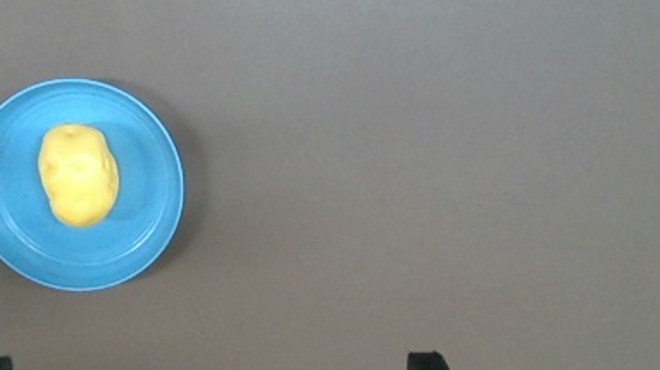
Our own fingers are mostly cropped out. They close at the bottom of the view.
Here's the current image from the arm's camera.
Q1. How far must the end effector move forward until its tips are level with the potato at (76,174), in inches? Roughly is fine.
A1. 16 inches

